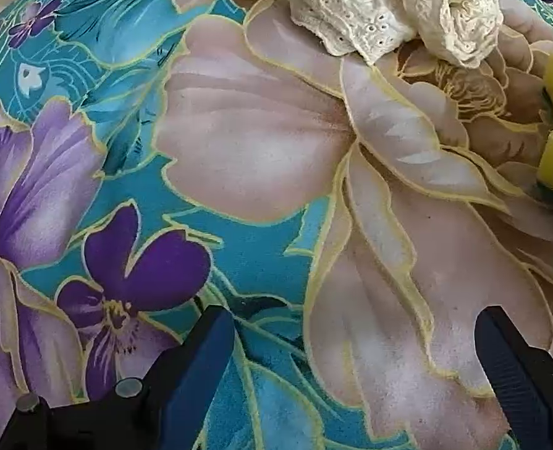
distance from camera to point (x=166, y=235) (cm): 13.6
distance from camera to point (x=426, y=229) (cm): 13.7
distance from camera to point (x=185, y=358) (cm): 9.2
distance from camera to point (x=151, y=20) (cm): 17.5
distance from camera to point (x=44, y=296) (cm): 13.0
distance from camera to point (x=241, y=325) (cm): 12.6
point (x=483, y=268) depth (from camera) (cm): 13.0
